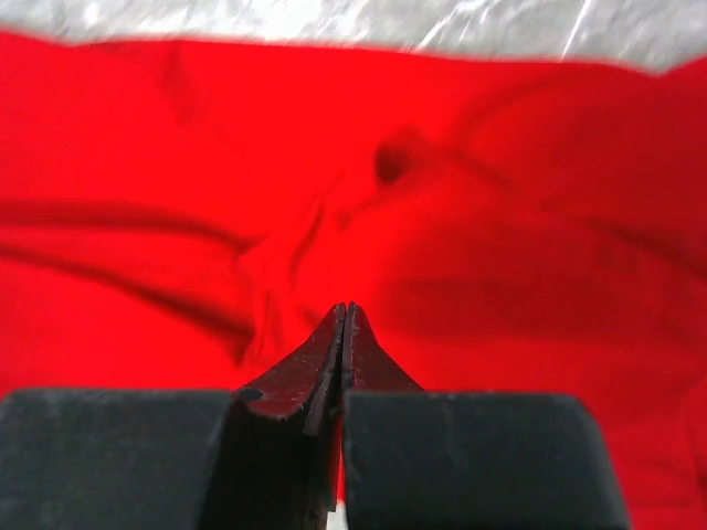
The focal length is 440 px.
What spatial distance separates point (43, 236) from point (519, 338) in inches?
9.08

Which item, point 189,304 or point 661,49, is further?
point 189,304

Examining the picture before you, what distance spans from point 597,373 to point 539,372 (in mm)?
23

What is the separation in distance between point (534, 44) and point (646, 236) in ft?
0.27

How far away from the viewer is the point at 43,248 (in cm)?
21.5

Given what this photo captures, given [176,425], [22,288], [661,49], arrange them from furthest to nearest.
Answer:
1. [22,288]
2. [661,49]
3. [176,425]

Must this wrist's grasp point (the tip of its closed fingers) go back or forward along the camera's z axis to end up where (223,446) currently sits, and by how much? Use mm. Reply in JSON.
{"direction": "back", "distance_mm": 116}

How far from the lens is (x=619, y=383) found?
0.592ft

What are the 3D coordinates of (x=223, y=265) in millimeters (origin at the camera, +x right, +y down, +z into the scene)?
(-63, 1, 198)

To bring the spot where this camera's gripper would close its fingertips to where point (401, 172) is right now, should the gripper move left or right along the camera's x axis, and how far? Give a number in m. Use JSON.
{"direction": "right", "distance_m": 0.021}

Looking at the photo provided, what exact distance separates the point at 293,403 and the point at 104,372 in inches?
8.26

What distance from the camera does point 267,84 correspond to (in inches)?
6.74

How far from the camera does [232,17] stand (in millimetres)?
170

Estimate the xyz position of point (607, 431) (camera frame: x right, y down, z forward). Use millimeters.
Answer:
(106, 73, 186)

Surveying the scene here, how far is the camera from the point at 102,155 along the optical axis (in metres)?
0.19

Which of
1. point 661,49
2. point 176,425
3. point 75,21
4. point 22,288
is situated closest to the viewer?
point 176,425

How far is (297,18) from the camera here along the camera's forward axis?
0.545 feet

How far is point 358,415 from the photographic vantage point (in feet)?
0.11

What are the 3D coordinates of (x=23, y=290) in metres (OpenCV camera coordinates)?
(-0.179, 0.015, 0.226)

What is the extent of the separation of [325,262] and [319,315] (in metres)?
0.02

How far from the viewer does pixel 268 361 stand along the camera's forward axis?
0.20 m

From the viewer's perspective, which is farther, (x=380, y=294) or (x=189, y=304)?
(x=189, y=304)

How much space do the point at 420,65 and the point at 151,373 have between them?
0.646 feet

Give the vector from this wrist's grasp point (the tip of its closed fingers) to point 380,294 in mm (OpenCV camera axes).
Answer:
(13, -5, 36)

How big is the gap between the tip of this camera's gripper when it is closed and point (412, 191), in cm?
5.7

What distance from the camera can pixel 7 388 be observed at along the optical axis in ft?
0.81

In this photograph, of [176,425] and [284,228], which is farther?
[284,228]
